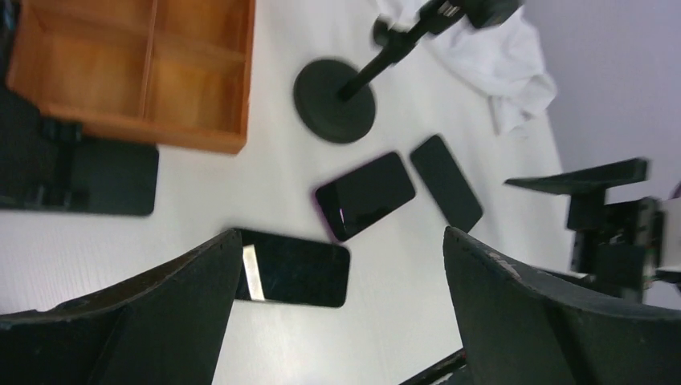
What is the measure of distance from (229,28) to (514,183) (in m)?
0.360

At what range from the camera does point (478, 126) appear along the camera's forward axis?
0.568 m

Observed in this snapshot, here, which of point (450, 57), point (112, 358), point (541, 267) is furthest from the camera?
point (541, 267)

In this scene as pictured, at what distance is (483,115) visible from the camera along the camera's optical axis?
580mm

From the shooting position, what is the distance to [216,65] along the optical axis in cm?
35.4

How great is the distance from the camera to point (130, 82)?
327 millimetres

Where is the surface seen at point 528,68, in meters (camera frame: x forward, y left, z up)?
(0.577, -0.306, 0.210)

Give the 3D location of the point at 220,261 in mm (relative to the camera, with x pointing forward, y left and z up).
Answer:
(122, 44, -24)

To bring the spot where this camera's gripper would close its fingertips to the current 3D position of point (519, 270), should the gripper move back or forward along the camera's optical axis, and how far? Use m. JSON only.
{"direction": "back", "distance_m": 0.054}

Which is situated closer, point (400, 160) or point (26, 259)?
point (26, 259)

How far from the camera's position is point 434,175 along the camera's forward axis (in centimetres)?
49.2

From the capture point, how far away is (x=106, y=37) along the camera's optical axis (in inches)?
12.12

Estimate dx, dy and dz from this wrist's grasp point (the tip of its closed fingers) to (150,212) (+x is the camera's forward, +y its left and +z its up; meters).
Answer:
(0.167, 0.177, 0.002)

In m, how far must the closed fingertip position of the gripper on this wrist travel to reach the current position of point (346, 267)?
0.263

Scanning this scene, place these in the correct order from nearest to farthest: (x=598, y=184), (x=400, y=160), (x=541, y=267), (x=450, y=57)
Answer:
(x=598, y=184) → (x=400, y=160) → (x=450, y=57) → (x=541, y=267)

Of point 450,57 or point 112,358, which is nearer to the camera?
point 112,358

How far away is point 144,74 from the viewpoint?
0.294m

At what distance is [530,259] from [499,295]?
0.558m

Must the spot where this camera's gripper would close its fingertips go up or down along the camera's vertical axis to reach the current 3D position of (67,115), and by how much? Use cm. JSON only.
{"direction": "up", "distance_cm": 7.9}

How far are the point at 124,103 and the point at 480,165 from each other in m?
0.484

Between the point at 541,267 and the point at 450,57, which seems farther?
the point at 541,267

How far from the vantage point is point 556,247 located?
0.621 meters

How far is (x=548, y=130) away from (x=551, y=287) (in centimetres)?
69.8

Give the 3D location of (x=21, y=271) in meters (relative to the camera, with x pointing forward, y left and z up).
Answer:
(0.271, 0.256, -0.061)

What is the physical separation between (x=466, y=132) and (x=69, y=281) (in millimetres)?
525

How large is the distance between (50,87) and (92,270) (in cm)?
16.2

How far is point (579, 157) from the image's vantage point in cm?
69.8
